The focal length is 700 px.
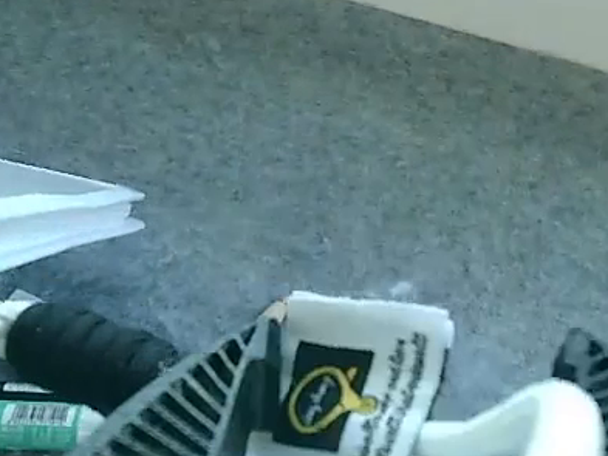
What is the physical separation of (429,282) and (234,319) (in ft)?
0.355

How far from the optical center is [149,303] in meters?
0.345

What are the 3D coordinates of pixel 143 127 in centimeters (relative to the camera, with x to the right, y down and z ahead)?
(-9.3, -5.8, 40.5)

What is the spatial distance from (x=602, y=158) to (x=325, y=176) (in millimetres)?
198

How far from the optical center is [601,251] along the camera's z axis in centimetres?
41.6

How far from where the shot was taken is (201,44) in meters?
0.457

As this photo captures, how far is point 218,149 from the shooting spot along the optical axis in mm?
404

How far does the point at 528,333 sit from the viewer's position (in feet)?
1.217

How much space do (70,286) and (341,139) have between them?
0.179 m

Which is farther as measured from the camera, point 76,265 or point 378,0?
point 378,0

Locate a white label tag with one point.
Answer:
(361, 394)

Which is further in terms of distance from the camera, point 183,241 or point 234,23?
point 234,23

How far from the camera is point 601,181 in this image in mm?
450

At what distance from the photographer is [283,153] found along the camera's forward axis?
1.348 feet

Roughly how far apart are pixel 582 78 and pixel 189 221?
0.317 m

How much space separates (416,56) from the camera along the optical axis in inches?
19.30

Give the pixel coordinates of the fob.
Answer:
(84, 354)

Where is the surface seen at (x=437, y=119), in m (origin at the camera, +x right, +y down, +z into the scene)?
(0.088, -0.072, 0.455)
